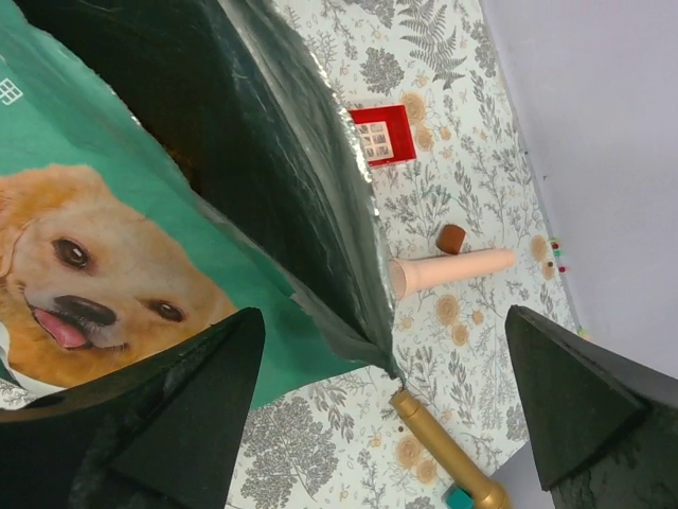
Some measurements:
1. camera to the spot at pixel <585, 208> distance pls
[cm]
64.9
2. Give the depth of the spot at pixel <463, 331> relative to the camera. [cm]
60.0
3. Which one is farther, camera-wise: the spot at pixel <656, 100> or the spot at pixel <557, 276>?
spot at pixel <557, 276>
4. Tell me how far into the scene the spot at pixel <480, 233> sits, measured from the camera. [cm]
62.3
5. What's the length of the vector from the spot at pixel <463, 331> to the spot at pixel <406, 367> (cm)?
10.1
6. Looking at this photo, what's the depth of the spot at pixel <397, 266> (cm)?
50.9
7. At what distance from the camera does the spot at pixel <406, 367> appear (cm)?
55.7
